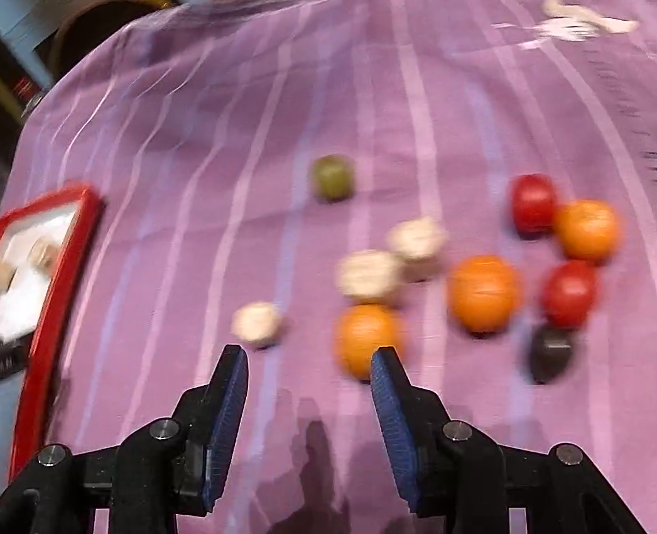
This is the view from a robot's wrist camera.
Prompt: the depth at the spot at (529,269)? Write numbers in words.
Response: Eighteen centimetres.

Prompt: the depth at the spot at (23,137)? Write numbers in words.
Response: Thirty-eight centimetres.

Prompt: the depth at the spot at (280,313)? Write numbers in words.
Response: Twenty-one centimetres.

